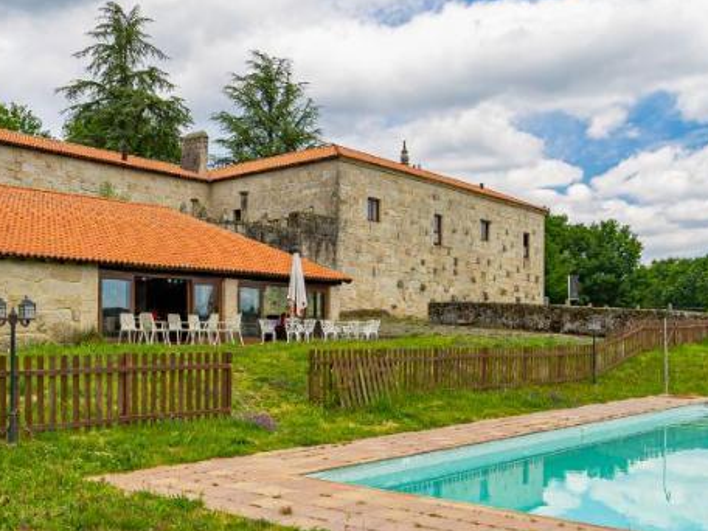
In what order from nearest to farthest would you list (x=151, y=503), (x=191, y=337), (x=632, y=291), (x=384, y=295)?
(x=151, y=503) < (x=191, y=337) < (x=384, y=295) < (x=632, y=291)

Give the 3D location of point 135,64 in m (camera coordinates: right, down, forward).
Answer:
(-11.21, -9.87, 38.01)

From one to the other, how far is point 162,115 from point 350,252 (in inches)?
546

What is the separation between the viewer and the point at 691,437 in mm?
14753

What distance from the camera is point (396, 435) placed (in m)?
11.7

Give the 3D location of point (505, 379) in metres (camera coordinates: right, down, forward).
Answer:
(3.45, 2.78, 17.25)

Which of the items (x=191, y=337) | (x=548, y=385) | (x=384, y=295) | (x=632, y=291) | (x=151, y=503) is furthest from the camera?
(x=632, y=291)

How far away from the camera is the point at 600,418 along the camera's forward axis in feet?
48.9

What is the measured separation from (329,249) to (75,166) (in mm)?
11437

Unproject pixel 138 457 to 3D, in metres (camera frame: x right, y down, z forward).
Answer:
(-2.67, 2.40, 8.69)

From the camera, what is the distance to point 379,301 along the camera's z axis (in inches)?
1290

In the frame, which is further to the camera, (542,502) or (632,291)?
(632,291)

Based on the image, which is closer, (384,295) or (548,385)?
(548,385)

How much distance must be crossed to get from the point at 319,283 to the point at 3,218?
11.8 m

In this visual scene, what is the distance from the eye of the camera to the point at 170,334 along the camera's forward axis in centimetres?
2259

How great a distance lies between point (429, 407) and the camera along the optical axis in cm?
1421

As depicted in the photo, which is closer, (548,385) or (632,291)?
(548,385)

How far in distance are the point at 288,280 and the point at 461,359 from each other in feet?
37.6

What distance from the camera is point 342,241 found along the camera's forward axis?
31.2m

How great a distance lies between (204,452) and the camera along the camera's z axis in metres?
9.34

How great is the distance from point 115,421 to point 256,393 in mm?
3573

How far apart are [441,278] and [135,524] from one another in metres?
31.2

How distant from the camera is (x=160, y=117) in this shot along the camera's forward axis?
126 ft
